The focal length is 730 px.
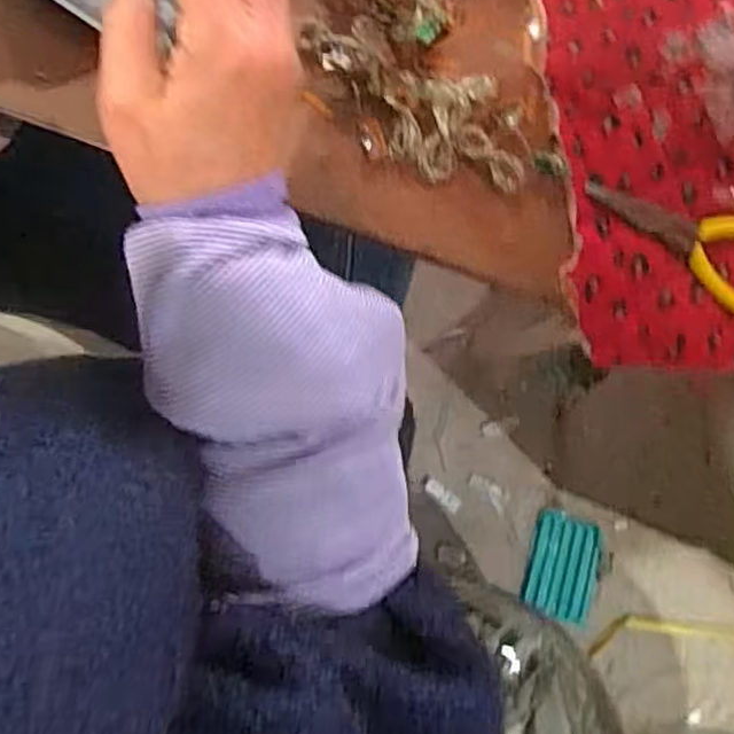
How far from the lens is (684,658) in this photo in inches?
42.68

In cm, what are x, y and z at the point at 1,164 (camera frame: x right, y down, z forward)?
(-26.5, -14.9, 51.8)

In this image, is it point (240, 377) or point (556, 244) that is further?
point (556, 244)

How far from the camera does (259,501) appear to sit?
0.32m

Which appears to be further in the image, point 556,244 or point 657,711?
point 657,711

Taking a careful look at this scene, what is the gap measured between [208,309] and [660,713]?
1.01 meters

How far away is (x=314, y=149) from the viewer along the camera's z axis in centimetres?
38.8

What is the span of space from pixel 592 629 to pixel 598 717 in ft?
0.55

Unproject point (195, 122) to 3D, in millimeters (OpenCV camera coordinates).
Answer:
(-66, -94, 268)

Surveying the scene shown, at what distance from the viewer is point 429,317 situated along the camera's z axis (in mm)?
1104

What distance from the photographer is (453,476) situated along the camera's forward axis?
1.14m

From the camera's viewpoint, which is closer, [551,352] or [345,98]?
[345,98]

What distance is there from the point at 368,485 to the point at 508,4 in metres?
0.28

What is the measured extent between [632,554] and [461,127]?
0.88 m

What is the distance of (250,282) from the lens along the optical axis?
28.7cm

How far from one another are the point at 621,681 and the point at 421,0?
98.9 cm

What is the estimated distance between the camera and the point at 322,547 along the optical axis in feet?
1.05

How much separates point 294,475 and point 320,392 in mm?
35

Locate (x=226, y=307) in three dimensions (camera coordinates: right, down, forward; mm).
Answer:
(-54, -25, 286)

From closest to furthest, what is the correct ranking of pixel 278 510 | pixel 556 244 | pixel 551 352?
pixel 278 510
pixel 556 244
pixel 551 352

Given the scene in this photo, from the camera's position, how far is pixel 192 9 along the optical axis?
256mm

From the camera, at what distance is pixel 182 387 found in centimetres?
30.5

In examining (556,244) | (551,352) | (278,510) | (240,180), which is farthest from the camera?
(551,352)
